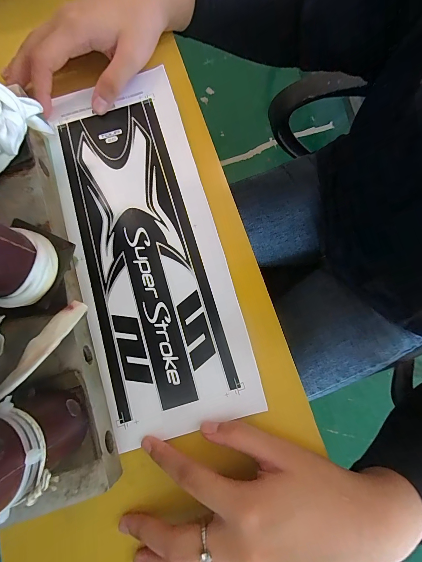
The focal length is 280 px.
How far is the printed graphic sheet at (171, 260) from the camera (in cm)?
24.0
